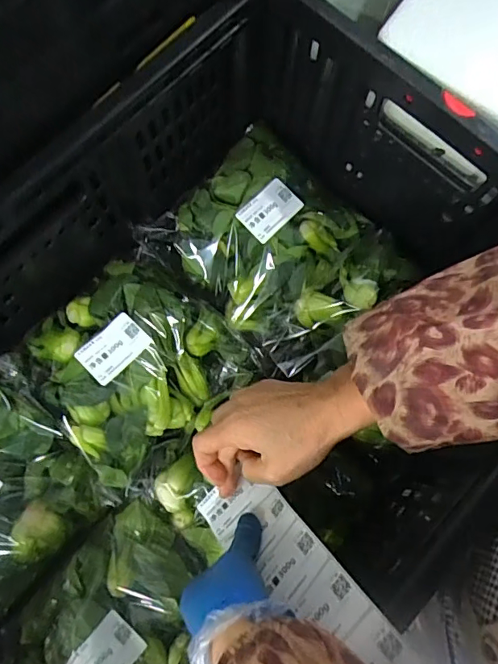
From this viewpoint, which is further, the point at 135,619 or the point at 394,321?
the point at 135,619

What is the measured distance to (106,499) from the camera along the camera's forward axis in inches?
17.18

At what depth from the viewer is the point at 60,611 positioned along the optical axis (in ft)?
1.330

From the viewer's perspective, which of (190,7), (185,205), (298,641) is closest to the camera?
(298,641)

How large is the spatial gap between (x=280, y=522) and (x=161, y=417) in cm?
15.2

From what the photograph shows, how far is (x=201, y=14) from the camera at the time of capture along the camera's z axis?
0.400 m

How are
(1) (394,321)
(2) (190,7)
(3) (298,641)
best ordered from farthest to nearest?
(2) (190,7) → (1) (394,321) → (3) (298,641)

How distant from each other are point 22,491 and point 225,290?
26.1cm

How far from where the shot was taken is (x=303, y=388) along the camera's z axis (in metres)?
0.370

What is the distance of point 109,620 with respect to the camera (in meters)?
0.392

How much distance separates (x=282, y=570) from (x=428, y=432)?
141 millimetres

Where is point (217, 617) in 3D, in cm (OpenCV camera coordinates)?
(-1.7, 16.0, 27.4)

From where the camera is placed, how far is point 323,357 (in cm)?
47.3

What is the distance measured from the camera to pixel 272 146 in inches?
20.11

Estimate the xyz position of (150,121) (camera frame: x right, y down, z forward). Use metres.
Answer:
(-0.082, -0.174, 0.404)

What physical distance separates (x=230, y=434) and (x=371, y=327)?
12.6 centimetres

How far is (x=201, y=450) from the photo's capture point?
37.4cm

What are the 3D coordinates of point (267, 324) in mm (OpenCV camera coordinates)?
(19, -8, 510)

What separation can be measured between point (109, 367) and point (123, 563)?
0.166 m

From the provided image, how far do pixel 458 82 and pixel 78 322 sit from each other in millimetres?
435

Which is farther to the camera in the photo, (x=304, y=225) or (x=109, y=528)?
(x=304, y=225)

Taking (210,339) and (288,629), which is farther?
(210,339)

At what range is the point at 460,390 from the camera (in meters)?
0.298
